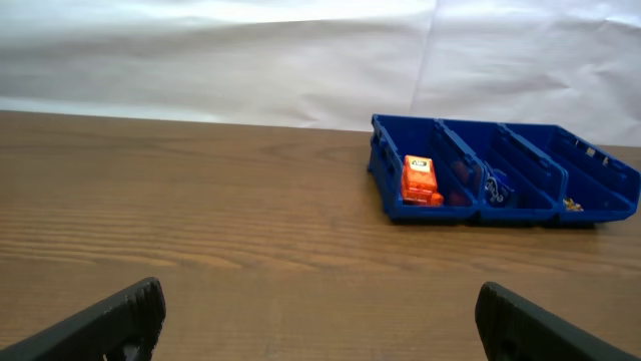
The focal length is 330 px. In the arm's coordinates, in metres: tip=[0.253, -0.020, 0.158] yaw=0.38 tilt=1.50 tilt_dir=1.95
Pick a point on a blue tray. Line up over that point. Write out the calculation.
Blue tray: pixel (557, 168)
Going straight down, the gripper lands: below the image
Error right in the image ~ 0.274 m
Error up in the image ~ 0.284 m
Image right, in the arm's axes = (cos(yaw), sin(yaw)) = (cos(0.38), sin(0.38)) = (0.929, 0.371)
Image up, in the arm's axes = (-sin(yaw), cos(yaw)) = (-0.371, 0.929)
Move = error right * image right + error up * image up = 0.274 * (0.929, 0.371) + 0.284 * (-0.371, 0.929) = (0.149, 0.365) m
Goal = tip + move = (0.253, -0.020) + (0.149, 0.365) = (0.402, 0.345) m
Length of the move = sqrt(0.149**2 + 0.365**2) = 0.394 m
Lined up before moving (within 0.02 m)? 0.394 >= 0.02, so no
